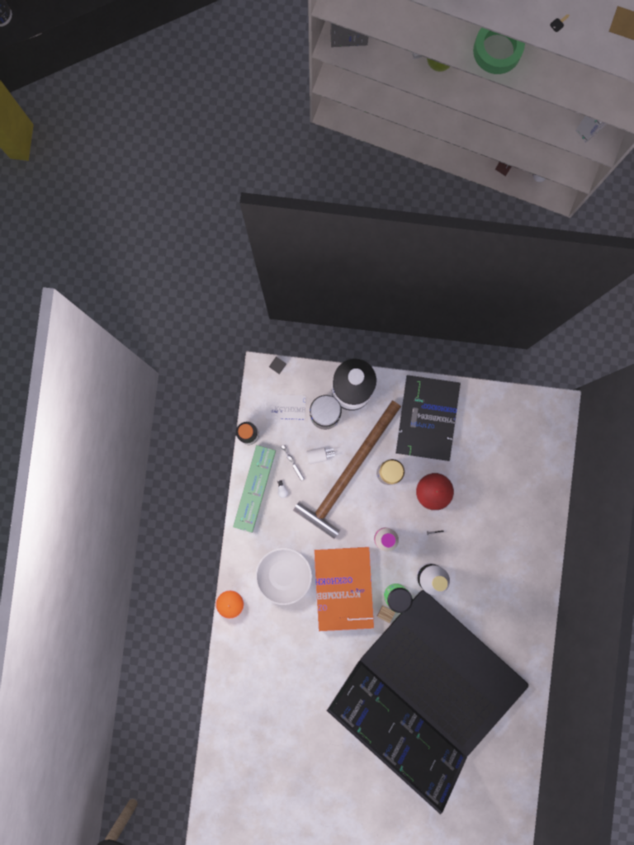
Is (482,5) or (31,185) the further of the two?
(31,185)

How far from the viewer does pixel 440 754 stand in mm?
2583

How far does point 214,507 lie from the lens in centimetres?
360.3

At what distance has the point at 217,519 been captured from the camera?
360.1cm

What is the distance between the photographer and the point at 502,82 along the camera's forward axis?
2.847m

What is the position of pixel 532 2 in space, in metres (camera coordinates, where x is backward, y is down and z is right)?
(-2.581, -0.886, 0.454)

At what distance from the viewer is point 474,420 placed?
2.687 metres

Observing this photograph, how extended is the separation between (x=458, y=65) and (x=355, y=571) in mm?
1198

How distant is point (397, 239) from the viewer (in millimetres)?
2367

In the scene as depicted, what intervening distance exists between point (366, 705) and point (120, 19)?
88.40 inches

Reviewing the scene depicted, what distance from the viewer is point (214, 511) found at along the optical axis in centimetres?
360.3

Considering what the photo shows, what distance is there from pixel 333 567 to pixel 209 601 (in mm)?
1034

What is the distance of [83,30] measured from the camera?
12.099 ft

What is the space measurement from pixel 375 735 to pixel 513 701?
33.3 centimetres

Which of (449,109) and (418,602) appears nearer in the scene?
(418,602)

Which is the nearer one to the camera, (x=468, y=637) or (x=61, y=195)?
(x=468, y=637)

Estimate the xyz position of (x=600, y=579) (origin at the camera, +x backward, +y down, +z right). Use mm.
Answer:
(-2307, 297, 535)
